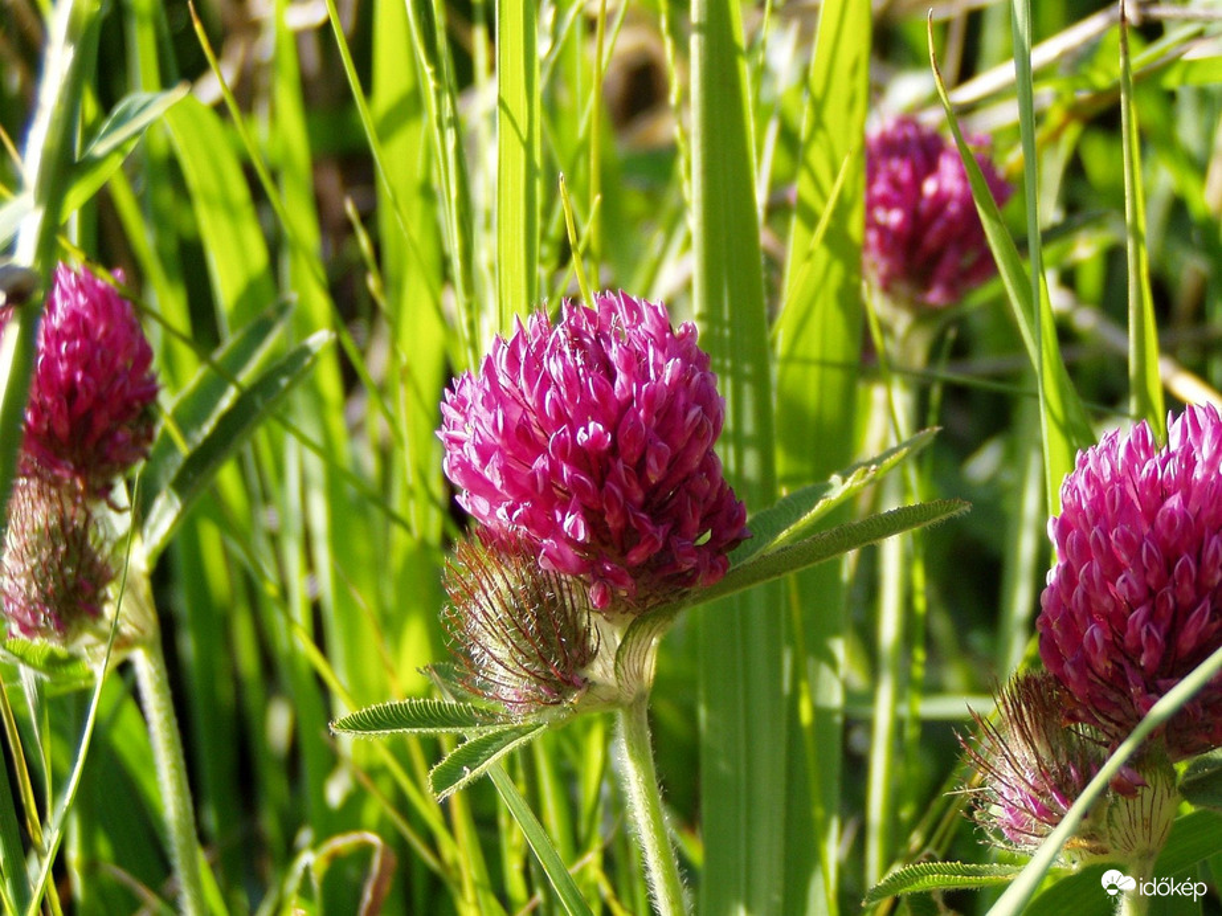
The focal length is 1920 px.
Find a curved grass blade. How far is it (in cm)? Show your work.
Position in the image: (1028, 306)
Opposite edges: (932, 24), (1055, 508)
Size in pixels = sqrt((1055 - 932)^2 + (508 - 24)^2) = 499 px
Physical size ≈ 5.0 cm
Depth = focal length * physical size / size in pixels = 1920 * 5.0 / 499 = 19.2 cm
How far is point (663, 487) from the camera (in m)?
0.168
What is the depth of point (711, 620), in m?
0.212
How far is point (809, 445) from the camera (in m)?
0.228
